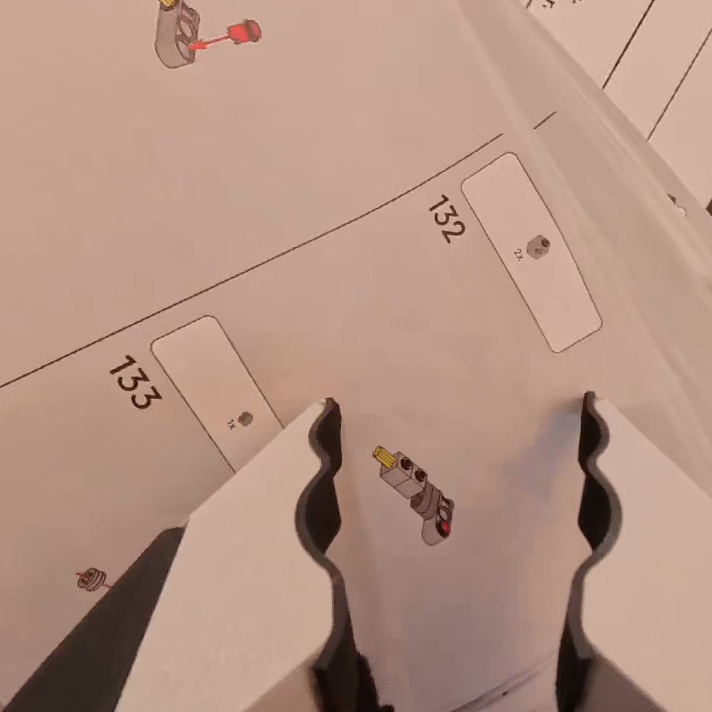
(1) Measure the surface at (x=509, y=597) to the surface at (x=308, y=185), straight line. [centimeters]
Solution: 12.0 centimeters
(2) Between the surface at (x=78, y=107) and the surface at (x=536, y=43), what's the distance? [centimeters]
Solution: 11.3 centimeters
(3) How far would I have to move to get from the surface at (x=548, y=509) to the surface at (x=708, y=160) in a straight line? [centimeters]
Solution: 10.4 centimeters
